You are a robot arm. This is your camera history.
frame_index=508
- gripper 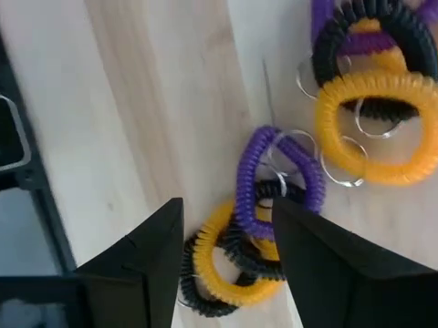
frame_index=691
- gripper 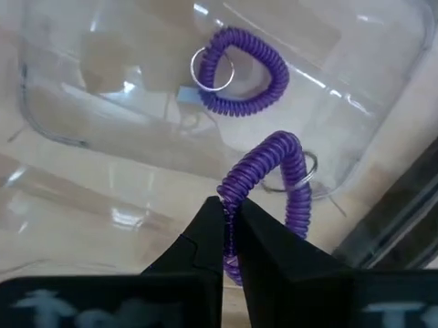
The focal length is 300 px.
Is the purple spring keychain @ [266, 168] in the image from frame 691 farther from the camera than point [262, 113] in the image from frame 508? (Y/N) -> N.
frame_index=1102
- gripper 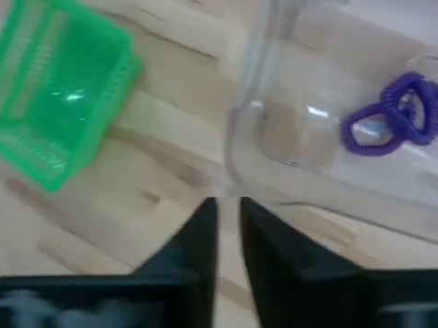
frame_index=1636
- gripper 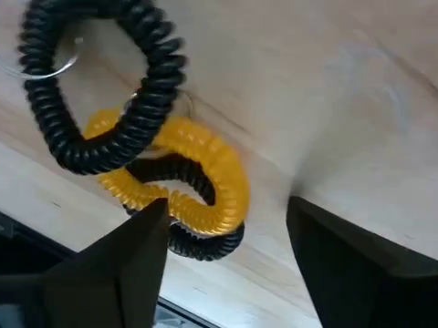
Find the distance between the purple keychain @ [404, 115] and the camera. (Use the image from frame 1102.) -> 22.9 cm.
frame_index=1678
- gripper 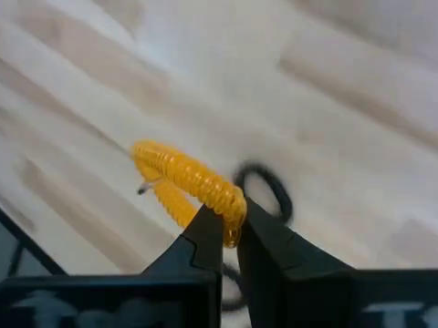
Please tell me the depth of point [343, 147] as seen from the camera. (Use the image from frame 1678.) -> 21.7 cm.
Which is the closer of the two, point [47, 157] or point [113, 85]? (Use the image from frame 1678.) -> Point [113, 85].
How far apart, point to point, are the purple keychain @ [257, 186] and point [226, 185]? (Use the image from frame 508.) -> 1.9 cm.
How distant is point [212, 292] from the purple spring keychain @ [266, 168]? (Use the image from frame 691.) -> 7.1 cm.
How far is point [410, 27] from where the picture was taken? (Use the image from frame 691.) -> 18.5 cm.
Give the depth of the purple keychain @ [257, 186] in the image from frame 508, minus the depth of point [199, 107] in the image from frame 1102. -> -13.0 cm.
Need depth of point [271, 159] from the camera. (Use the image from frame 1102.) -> 27.4 cm.
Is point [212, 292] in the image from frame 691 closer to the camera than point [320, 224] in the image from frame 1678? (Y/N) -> Y.
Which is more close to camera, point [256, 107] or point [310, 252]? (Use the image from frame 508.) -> Point [310, 252].
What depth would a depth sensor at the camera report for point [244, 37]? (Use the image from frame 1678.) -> 23.1 cm.
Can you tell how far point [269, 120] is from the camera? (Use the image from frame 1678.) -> 23.4 cm.
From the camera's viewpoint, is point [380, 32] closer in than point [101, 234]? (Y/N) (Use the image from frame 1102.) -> Y.
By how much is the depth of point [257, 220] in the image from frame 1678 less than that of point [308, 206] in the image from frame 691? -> 3.8 cm.
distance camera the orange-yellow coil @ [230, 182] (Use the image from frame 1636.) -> 9.1 cm.
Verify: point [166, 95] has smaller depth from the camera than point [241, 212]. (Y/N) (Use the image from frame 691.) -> N.
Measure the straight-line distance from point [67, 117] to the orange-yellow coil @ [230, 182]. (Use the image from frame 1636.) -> 5.2 cm.
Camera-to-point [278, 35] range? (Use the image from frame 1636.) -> 7.2 cm.
